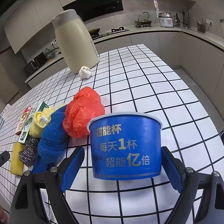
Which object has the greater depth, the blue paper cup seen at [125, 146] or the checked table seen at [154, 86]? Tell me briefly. The checked table is further.
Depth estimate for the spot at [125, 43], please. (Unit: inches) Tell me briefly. About 52.2 inches.
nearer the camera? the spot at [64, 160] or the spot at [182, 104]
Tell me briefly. It's the spot at [64, 160].
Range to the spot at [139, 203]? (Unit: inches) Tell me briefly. It's roughly 3.6 inches from the lens.
